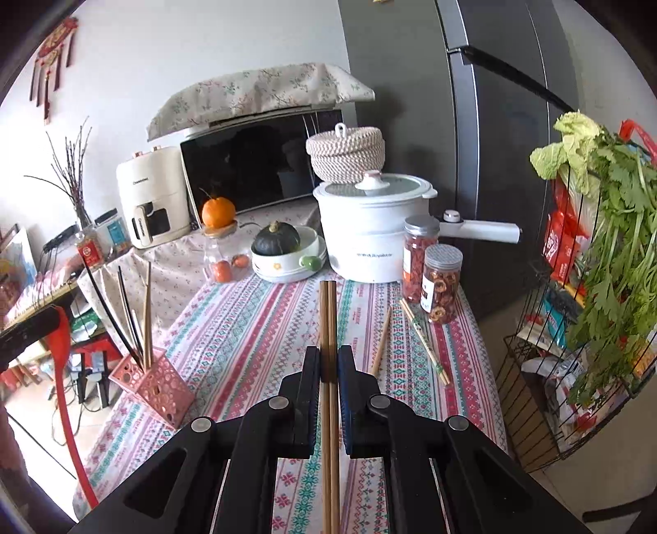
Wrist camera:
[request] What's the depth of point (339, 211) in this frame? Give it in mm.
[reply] I'd estimate 422 millimetres.
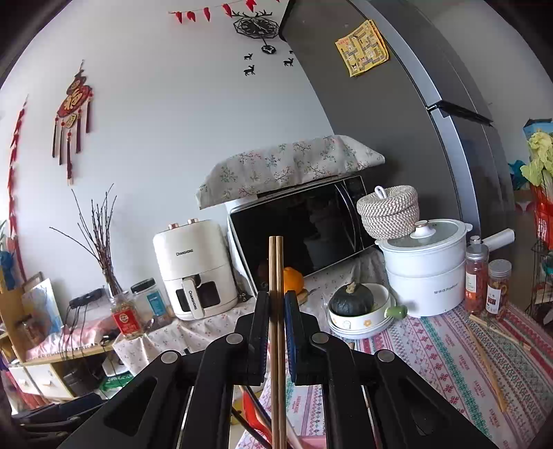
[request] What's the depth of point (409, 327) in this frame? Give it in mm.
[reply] I'd estimate 388 millimetres.
